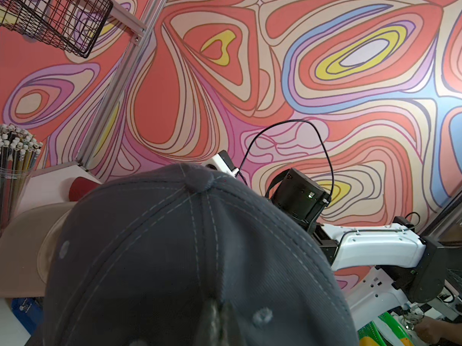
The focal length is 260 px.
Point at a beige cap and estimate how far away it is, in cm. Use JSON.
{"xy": [17, 269], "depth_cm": 41.9}
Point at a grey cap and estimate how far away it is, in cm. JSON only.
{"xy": [154, 302], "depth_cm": 8.6}
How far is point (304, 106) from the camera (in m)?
0.738
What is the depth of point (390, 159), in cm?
72.1
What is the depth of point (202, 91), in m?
0.786
